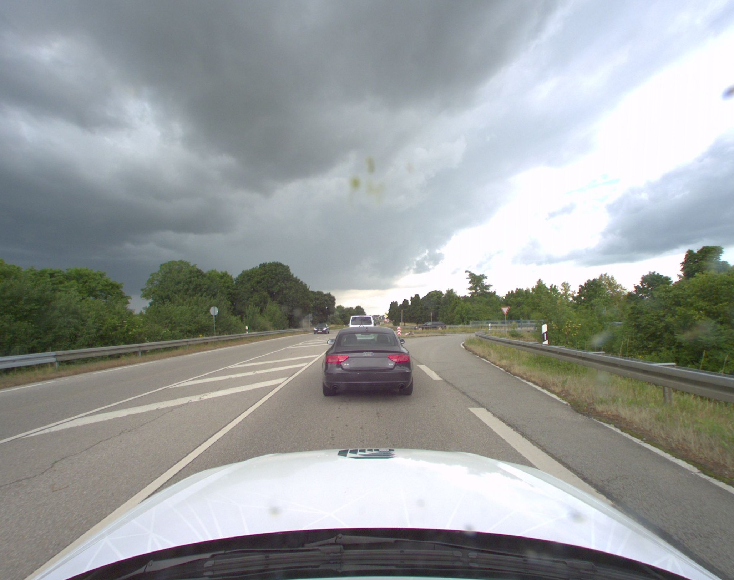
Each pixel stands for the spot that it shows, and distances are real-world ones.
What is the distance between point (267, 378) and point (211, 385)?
55.2 inches

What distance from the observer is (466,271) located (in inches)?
2453

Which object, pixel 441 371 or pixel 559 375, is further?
pixel 441 371

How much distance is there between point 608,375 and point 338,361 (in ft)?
19.0

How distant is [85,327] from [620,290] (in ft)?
256

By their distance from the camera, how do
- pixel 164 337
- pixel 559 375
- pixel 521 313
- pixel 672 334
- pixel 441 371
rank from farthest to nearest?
pixel 521 313, pixel 164 337, pixel 672 334, pixel 441 371, pixel 559 375

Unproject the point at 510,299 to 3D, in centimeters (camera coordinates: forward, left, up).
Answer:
(7875, -3222, -225)

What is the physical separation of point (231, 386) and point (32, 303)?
9426 millimetres

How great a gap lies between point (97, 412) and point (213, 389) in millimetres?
2218

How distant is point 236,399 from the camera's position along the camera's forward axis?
670cm

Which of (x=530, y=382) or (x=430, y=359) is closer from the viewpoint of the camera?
(x=530, y=382)

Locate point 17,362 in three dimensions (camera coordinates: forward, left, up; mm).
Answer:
(9335, 9732, -1993)

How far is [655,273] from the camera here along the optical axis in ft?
191

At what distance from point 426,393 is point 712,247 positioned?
24.3 metres

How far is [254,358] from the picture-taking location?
14.7m

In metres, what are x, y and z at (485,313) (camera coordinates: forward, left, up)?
(57.12, -19.31, -3.96)

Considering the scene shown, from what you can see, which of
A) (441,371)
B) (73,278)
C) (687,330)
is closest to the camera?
(441,371)

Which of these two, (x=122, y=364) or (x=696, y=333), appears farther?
(x=696, y=333)

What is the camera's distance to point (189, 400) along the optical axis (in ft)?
21.8

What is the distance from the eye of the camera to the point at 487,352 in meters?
13.9

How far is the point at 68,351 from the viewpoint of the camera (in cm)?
1254

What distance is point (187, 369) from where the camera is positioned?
1138 cm

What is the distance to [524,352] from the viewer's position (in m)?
13.3
